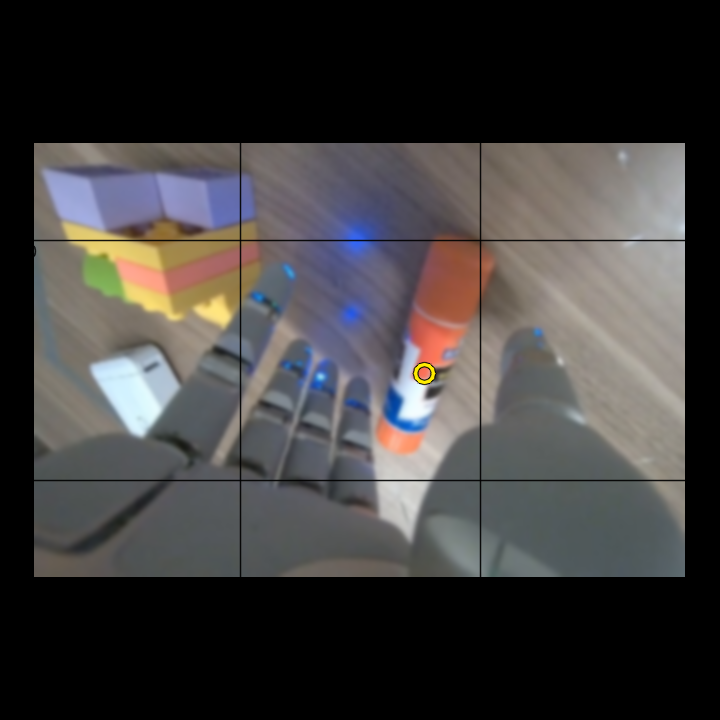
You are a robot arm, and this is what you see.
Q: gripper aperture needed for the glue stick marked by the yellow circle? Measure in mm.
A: 26 millimeters
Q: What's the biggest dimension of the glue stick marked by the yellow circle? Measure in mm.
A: 104 millimeters
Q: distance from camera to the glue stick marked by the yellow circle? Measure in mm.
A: 166 millimeters
